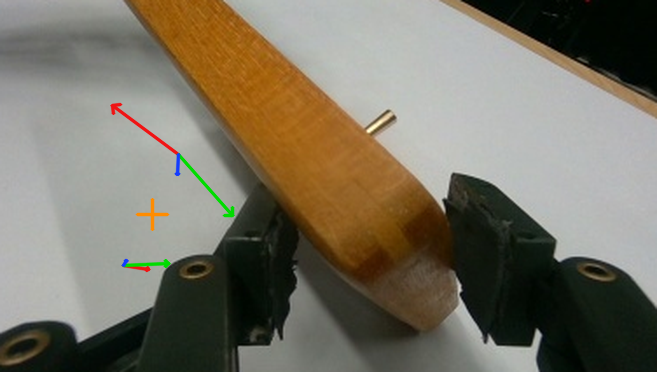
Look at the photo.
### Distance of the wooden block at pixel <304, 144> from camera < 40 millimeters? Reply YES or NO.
NO

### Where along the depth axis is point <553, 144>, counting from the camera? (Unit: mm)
The scene depth at point <553, 144> is 277 millimeters.

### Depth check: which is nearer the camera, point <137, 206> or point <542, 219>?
In this photo, of point <137, 206> and point <542, 219>, the one closer to the camera is point <137, 206>.

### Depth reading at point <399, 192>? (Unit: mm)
Point <399, 192> is at a depth of 83 millimeters.

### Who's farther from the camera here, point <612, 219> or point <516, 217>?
Between point <516, 217> and point <612, 219>, the one that lies farther from the camera is point <612, 219>.

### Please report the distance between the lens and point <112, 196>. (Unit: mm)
Point <112, 196> lies at roughly 189 millimeters from the camera.

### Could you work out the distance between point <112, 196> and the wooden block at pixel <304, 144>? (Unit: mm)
The distance separating point <112, 196> and the wooden block at pixel <304, 144> is roughly 141 millimeters.

